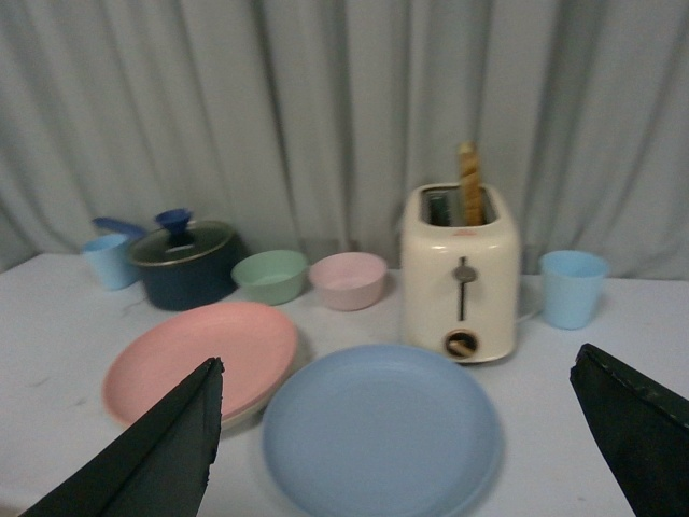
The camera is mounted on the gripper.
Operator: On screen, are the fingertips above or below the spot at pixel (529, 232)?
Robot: In the camera image, the fingertips are below the spot at pixel (529, 232).
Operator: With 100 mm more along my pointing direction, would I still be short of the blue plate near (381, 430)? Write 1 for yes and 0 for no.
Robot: 1
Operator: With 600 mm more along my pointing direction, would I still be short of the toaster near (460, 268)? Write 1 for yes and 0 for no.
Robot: 0
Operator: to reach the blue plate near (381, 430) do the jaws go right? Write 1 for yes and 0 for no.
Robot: 1
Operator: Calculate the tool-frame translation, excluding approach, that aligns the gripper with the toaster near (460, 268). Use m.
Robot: Shift 0.108 m to the right and 0.154 m down.
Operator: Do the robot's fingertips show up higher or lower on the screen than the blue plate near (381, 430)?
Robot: In the image, the robot's fingertips appear higher than the blue plate near (381, 430).
